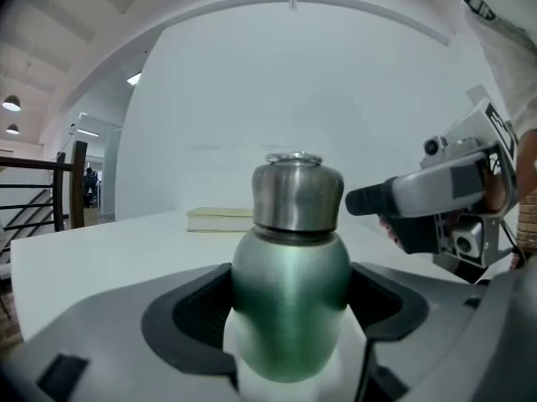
(1) How far are the green cup at (291, 304) and the silver lid at (296, 194) from each other?
(1) 29 mm
(2) 57 mm
Solution: (2)
(2) Grasp planning: width of the silver lid at (296, 194)?
(1) 26 mm
(2) 12 mm
(3) 109 mm
(4) 53 mm
Solution: (4)
(3) Depth to the silver lid at (296, 194), please.
(1) 40 mm
(2) 75 mm
(3) 22 mm
Solution: (2)
